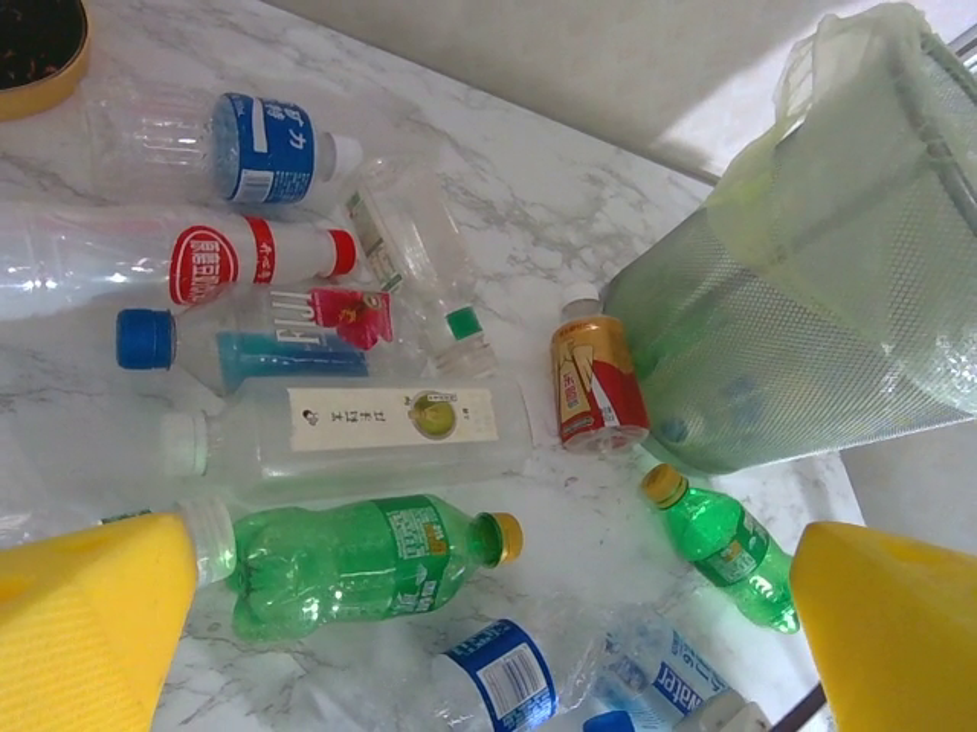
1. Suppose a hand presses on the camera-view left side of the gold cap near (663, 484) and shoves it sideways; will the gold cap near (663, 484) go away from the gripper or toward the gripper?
away from the gripper
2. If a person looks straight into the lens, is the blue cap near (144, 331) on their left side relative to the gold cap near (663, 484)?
no
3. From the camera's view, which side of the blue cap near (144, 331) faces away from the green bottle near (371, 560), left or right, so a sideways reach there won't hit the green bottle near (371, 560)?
left
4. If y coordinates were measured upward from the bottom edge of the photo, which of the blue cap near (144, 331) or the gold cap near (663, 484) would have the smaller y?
the gold cap
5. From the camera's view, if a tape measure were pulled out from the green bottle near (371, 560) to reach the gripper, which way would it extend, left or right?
right
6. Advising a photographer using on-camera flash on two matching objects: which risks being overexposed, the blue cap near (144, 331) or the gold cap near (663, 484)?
the blue cap
